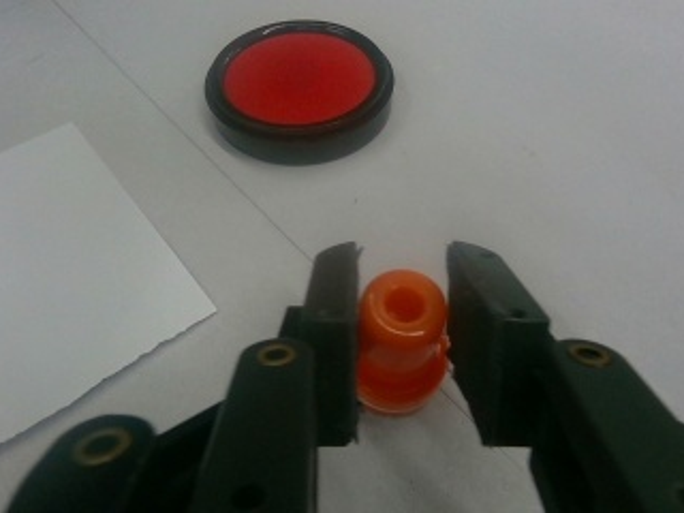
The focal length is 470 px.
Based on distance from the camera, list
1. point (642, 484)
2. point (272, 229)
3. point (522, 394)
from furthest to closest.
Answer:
point (272, 229) → point (522, 394) → point (642, 484)

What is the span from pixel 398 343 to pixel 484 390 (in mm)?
17

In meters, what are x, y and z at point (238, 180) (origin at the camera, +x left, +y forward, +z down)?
(0.035, 0.161, -0.026)

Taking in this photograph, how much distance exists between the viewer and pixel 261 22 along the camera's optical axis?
0.212 metres

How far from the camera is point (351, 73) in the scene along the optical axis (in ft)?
0.564

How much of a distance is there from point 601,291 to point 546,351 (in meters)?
0.080

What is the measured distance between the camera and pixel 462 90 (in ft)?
0.600

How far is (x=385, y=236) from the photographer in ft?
0.481

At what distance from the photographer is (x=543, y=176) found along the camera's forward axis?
158 millimetres

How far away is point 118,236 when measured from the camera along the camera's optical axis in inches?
5.88

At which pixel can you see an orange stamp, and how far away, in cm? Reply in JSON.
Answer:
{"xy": [400, 343], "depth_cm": 8.4}

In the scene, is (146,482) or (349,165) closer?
(146,482)

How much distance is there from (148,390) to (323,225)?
6.8 centimetres

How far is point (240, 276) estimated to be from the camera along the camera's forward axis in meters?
0.140

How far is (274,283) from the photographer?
0.455 feet

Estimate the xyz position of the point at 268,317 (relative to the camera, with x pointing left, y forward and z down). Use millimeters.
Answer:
(21, 133, 17)

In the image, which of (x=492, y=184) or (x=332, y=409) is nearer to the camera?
(x=332, y=409)

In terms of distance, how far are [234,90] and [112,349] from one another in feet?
0.316
